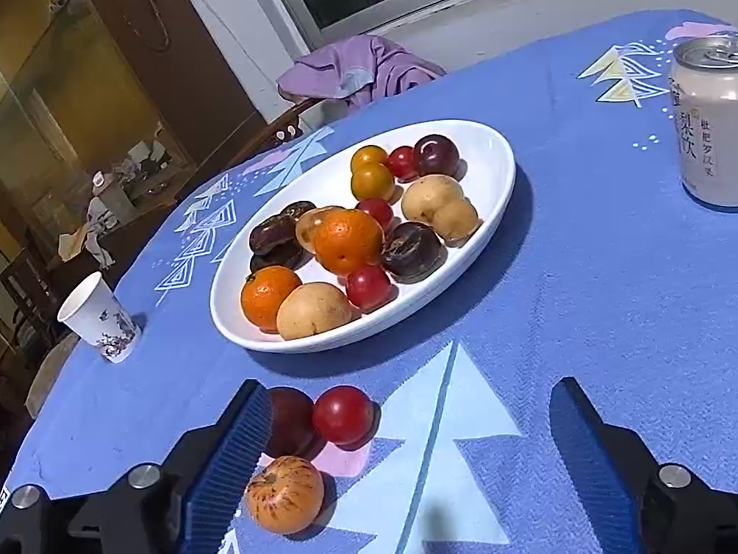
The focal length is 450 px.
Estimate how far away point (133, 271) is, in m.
0.600
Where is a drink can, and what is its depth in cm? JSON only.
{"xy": [722, 85], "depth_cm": 17.7}
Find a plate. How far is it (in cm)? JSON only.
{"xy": [489, 158], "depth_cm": 33.4}
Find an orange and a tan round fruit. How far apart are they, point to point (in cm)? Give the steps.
Orange: pixel (264, 291), depth ≈ 29.2 cm
Tan round fruit: pixel (317, 308), depth ≈ 25.9 cm
Offset in the image plane ≈ 4.5 cm
Depth offset = 29.2 - 25.9 = 3.3 cm
Total distance = √(offset in the image plane² + depth offset²) = √(4.5² + 3.3²) = 5.6 cm
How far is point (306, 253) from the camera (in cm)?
37.6
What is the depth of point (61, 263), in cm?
141.2
